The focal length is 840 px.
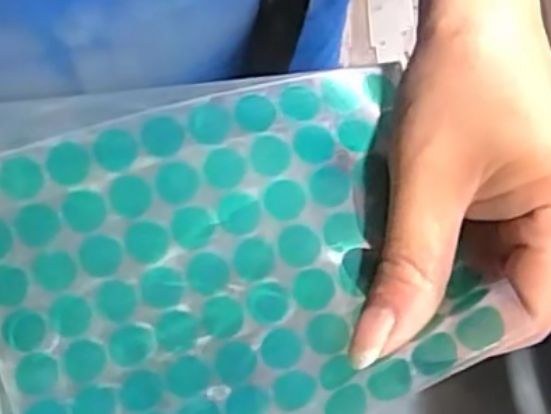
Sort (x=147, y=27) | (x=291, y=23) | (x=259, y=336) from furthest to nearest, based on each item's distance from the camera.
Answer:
(x=291, y=23)
(x=147, y=27)
(x=259, y=336)

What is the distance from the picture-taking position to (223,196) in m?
0.230

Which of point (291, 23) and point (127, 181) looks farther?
point (291, 23)

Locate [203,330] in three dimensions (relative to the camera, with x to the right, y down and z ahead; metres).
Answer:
(-0.020, 0.034, 0.232)

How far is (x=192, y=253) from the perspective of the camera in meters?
0.232

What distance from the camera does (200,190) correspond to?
0.231 meters

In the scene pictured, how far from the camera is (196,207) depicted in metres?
0.230

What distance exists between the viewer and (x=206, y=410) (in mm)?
220

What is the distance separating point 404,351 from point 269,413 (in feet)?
0.131

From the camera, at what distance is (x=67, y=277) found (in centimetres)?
23.3

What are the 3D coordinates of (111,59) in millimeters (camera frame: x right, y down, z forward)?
(-72, -65, 386)

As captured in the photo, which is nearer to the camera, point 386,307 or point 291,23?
point 386,307

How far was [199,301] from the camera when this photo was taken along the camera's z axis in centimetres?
23.2

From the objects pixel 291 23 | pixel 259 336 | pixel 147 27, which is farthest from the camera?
pixel 291 23

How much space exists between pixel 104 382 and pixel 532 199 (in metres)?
0.124

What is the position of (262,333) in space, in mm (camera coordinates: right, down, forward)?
(-4, 35, 229)

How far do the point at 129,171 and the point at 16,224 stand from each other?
0.109 ft

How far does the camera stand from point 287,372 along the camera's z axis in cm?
22.3

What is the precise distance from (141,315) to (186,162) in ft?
0.143

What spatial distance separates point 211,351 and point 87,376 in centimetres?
3.5

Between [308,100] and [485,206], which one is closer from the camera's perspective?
[485,206]

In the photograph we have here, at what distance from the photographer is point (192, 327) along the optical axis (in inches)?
9.13

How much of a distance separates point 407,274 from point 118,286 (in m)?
0.079
